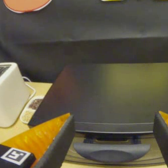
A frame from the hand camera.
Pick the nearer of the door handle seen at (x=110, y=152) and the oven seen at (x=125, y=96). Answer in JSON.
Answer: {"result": "door handle"}
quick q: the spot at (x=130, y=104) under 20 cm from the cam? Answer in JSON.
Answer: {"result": false}
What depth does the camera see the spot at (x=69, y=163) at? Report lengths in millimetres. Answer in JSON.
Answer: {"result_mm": 353}
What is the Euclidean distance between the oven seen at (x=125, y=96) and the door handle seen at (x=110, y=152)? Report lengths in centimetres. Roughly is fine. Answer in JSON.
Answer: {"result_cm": 12}
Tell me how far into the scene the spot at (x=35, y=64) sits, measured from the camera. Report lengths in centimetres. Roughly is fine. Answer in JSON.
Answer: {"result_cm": 72}
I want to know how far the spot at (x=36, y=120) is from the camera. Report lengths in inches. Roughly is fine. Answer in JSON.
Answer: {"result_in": 10}
